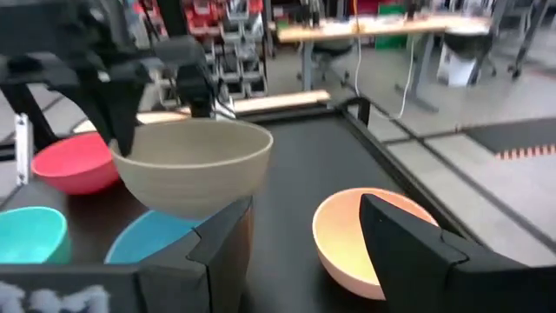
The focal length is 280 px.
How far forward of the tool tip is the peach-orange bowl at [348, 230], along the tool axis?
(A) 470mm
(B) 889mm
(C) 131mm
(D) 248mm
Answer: (D)
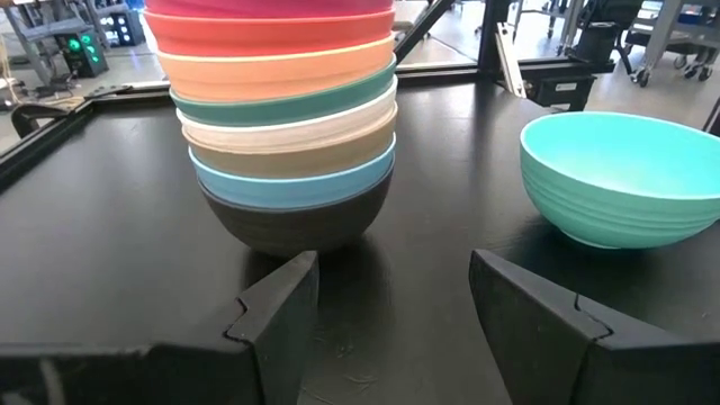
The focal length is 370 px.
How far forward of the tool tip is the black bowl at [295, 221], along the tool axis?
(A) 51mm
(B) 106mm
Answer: (B)
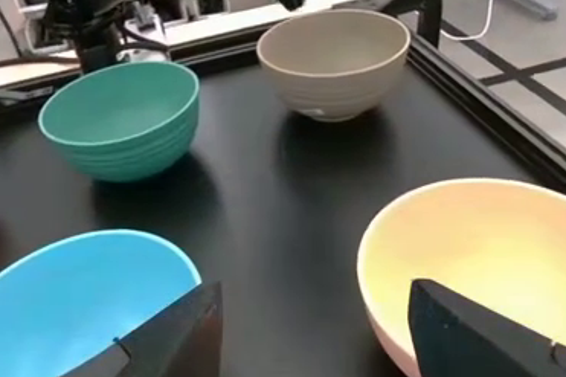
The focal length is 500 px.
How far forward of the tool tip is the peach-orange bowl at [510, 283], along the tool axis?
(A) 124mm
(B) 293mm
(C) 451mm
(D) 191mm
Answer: (D)
